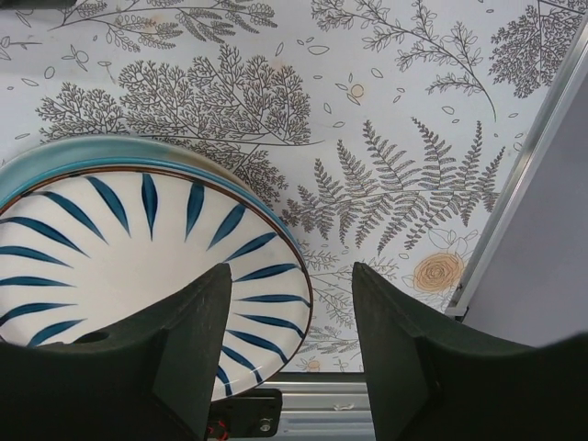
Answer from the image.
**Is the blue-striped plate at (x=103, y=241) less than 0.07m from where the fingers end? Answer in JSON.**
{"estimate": false}

